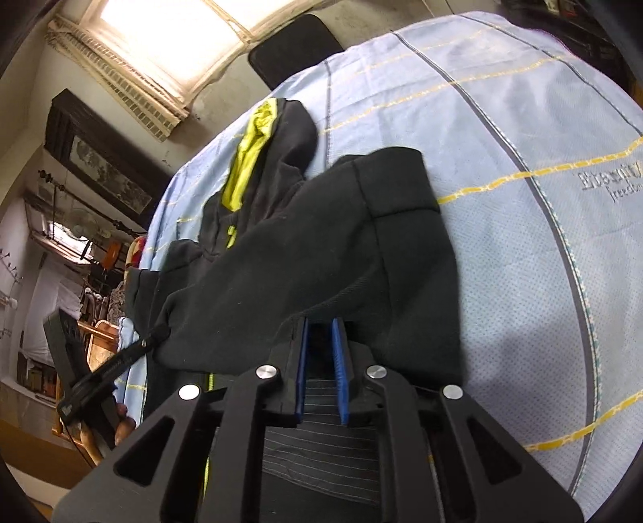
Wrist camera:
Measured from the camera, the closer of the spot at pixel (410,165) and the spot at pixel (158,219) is the spot at pixel (410,165).
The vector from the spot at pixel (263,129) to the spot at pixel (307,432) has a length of 361mm.
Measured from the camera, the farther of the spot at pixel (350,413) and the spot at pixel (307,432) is the spot at pixel (307,432).
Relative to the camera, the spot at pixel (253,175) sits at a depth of 262mm.
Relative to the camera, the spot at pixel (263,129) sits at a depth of 317mm.
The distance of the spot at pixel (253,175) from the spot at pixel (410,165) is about 190mm.
